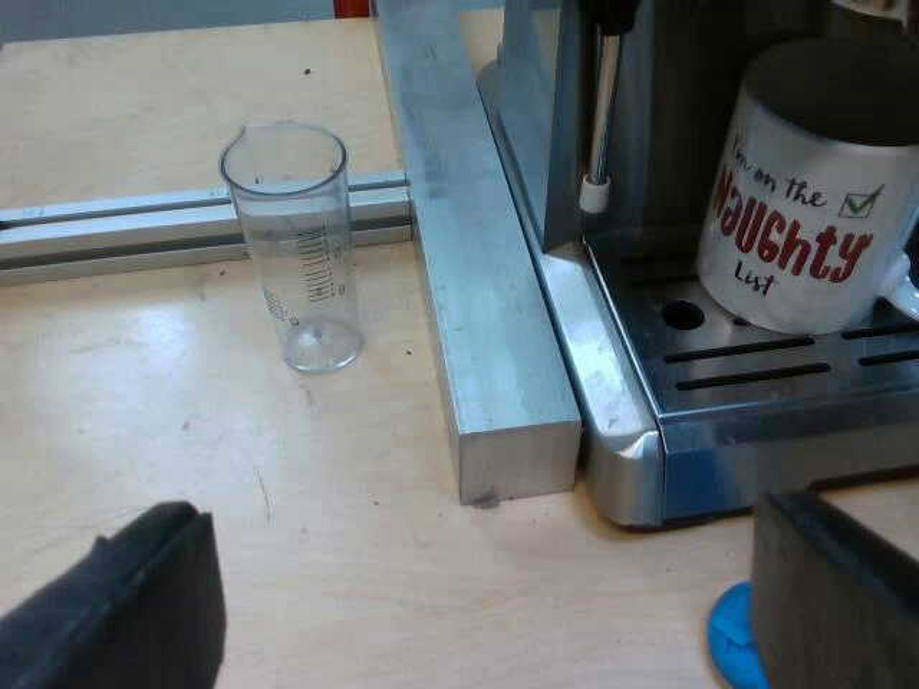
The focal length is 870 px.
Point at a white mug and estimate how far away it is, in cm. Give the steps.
Location: (813, 216)
Opposite edges: (781, 332), (858, 39)
Size in the image = √((858 − 781)² + (332 − 39)²) = 303 px
Physical size ≈ 12.0 cm
Distance = focal length × physical size ÷ size in the image = 870 × 12.0 ÷ 303 = 34.5 cm
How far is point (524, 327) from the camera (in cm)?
38.8
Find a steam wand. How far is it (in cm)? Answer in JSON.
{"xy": [600, 122], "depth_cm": 36.6}
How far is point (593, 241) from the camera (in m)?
0.415
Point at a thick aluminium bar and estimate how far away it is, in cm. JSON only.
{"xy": [474, 273], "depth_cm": 41.2}
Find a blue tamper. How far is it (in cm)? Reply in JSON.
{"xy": [740, 638], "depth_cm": 32.7}
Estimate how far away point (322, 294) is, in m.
0.400
